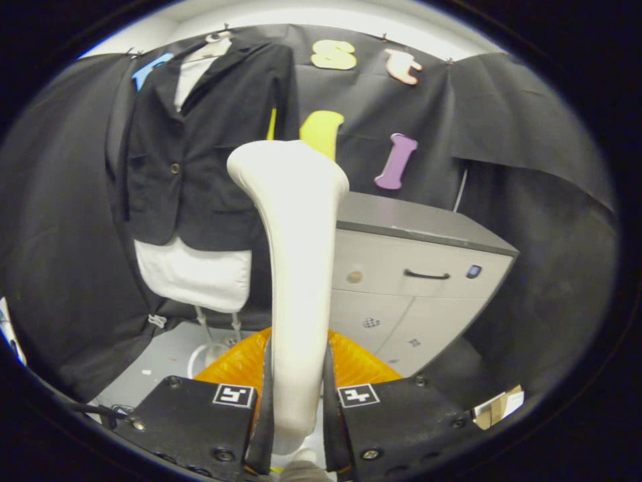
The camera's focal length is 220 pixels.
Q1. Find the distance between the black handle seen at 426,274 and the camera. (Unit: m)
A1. 0.434

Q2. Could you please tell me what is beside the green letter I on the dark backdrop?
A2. The letter I is purple, not green; a yellow shape is to its left.

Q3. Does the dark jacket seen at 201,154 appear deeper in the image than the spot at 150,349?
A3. Nope

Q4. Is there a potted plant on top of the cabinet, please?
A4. No, there isn't.

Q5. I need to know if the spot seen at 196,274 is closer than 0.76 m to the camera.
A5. Yep

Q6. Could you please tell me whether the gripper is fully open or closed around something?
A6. Closed around a white object

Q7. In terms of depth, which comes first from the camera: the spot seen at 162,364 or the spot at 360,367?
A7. spot at 360,367

